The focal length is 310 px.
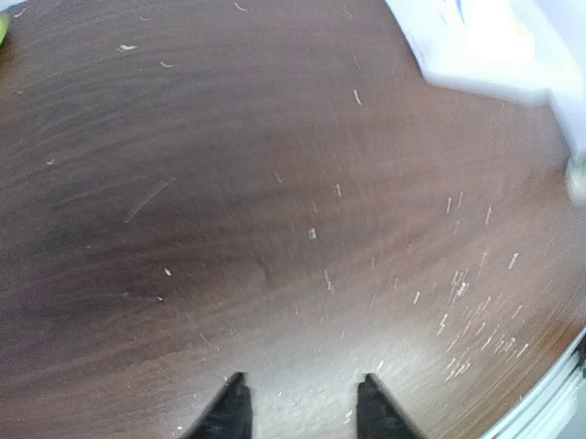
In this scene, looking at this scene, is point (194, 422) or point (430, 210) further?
point (430, 210)

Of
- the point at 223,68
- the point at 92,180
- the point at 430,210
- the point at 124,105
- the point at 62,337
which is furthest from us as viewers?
the point at 430,210

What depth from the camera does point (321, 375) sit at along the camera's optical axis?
0.778ft

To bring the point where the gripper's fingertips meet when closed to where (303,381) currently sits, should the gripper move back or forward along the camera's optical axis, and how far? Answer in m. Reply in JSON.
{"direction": "forward", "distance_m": 0.139}

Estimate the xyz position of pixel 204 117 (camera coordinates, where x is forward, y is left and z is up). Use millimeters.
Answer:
(259, 87, 101)

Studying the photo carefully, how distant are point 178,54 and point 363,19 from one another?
0.253m

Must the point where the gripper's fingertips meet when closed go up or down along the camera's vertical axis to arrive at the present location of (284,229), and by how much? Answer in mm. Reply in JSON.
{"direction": "up", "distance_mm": 52}

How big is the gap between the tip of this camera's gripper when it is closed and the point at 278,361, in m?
0.149

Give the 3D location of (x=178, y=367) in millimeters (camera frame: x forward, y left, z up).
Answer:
(209, 95, -107)

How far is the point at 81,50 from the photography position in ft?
0.781

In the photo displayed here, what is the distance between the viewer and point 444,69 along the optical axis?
32.2 cm

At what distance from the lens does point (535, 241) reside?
349 mm

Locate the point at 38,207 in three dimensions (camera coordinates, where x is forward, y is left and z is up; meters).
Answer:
(0.201, 0.227, 0.019)

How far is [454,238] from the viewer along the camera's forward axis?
0.304 metres

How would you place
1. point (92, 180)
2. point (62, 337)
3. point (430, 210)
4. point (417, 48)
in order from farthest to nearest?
point (417, 48), point (430, 210), point (92, 180), point (62, 337)

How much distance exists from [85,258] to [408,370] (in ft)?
0.988

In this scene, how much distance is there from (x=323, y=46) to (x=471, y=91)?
0.232 m

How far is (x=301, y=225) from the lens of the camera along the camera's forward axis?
261 mm

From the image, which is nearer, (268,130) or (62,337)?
(62,337)

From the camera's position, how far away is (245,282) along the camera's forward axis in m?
0.238

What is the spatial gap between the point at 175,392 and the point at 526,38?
2.388 feet

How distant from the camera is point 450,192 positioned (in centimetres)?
31.7

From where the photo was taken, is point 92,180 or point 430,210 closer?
point 92,180

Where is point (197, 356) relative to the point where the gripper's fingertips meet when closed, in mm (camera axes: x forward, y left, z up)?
(122, 81, -46)

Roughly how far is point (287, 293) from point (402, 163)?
0.178m

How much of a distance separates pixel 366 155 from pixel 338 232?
0.287 ft

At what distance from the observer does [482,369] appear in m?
0.282
